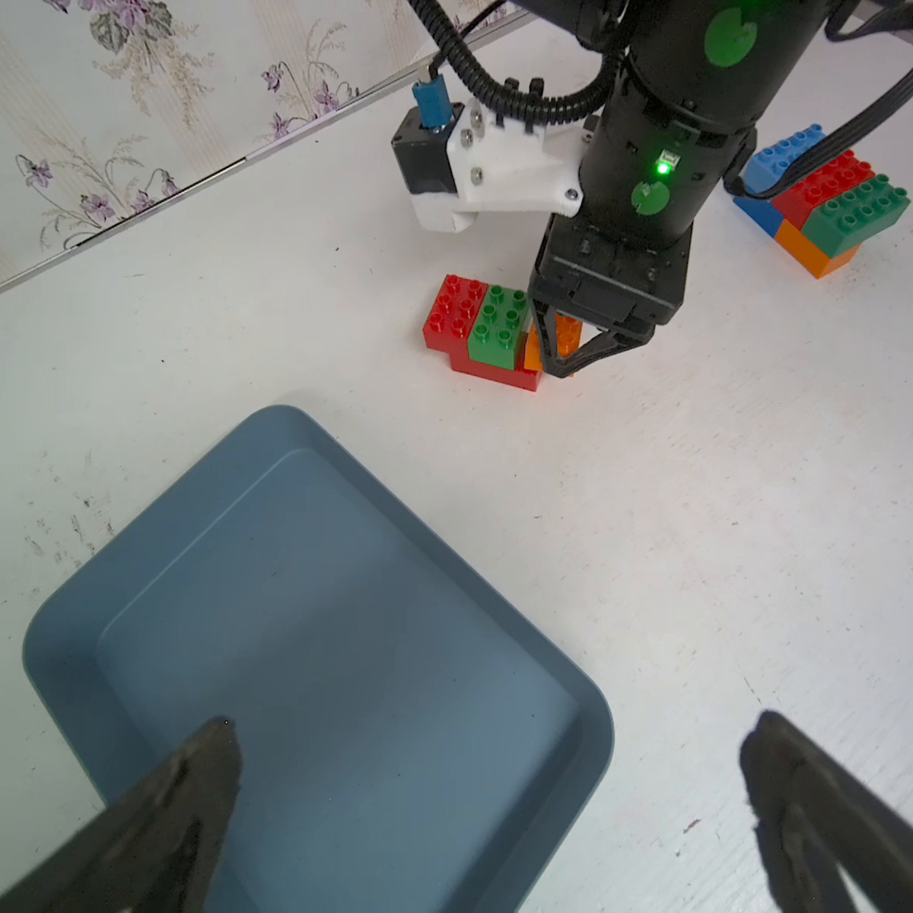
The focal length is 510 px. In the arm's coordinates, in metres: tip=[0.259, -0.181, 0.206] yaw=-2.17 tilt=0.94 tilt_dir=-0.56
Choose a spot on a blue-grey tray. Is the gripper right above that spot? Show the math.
Blue-grey tray: pixel (328, 632)
Spot straight below the gripper: (517, 733)
Gap right in the image ≈ -0.109 m
Gap up in the image ≈ 0.049 m
Image right, in the arm's axes = (cos(yaw), sin(yaw)) = (cos(-2.17), sin(-2.17)) = (-0.564, -0.826)
Image up, in the arm's axes = (-sin(yaw), cos(yaw)) = (0.826, -0.564)
Move = gap right × image right + gap up × image up = -0.109 × (-0.564, -0.826) + 0.049 × (0.826, -0.564) = (0.102, 0.062) m
New position = tip + move = (0.259, -0.181) + (0.102, 0.062) = (0.361, -0.119) m
Length of the move = √(0.102² + 0.062²) = 0.119 m
Lined up (within 0.02 m)? 0.119 ≥ 0.02, so no
